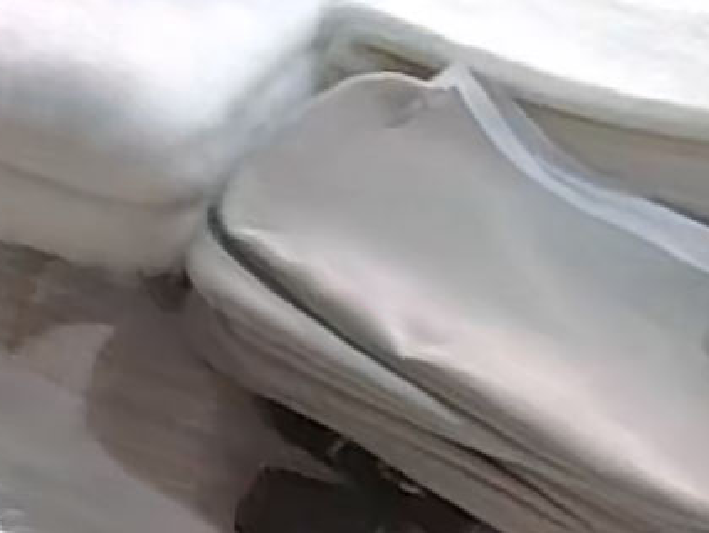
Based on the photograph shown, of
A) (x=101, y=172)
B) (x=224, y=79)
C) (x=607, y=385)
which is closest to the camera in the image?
(x=607, y=385)

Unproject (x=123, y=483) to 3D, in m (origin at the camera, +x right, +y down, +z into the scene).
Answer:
(-0.151, 0.142, 0.798)

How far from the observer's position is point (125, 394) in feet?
2.914

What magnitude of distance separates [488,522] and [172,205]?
0.324m

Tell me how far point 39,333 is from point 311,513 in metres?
0.272

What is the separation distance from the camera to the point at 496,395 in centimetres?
72.6

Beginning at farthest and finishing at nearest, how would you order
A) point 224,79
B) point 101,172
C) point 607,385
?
1. point 224,79
2. point 101,172
3. point 607,385

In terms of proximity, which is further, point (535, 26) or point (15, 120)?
point (535, 26)

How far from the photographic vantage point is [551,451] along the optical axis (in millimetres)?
708

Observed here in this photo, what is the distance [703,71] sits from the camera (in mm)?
967

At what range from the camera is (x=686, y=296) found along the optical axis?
2.818 feet

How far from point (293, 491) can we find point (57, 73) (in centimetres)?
32.1

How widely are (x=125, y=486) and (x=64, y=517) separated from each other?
42 millimetres

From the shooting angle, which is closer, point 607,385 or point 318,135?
point 607,385

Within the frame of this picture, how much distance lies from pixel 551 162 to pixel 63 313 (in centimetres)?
39.6

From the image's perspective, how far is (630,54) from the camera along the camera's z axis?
0.992 metres

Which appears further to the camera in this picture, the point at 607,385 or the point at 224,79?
the point at 224,79

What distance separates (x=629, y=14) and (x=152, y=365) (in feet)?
1.644

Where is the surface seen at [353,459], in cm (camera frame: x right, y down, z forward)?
(0.0, 13.0, 81.6)

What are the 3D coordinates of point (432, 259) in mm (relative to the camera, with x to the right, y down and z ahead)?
(56, -5, 863)

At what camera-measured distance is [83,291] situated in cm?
93.8

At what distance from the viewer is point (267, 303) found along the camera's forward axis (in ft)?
2.536

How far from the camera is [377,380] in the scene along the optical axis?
2.415 feet
